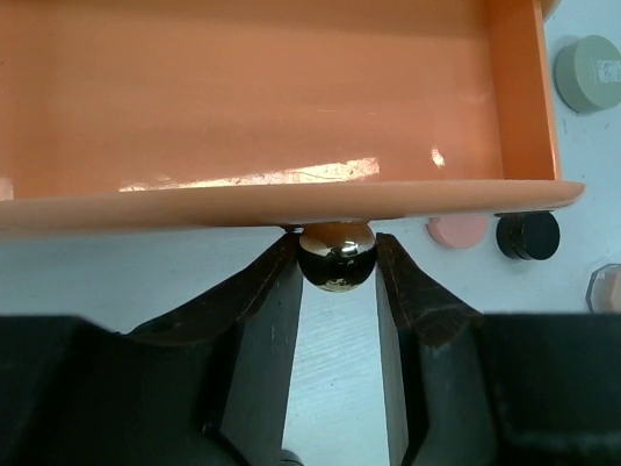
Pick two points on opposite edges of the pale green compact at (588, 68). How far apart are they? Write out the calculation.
Real span ≈ 7.2 cm
Edge pixels: (579, 40), (602, 110)
Span in the image = √((602 - 579)² + (110 - 40)²) = 74 px
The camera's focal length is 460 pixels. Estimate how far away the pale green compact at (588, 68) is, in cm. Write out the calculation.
Depth = focal length × real span / span in the image = 460 × 7.2 / 74 = 44.8 cm
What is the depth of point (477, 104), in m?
0.194
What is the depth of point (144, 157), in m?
0.156
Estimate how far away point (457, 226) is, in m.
0.383
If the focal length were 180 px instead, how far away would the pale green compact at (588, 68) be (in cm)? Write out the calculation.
Depth = focal length × real span / span in the image = 180 × 7.2 / 74 = 17.5 cm
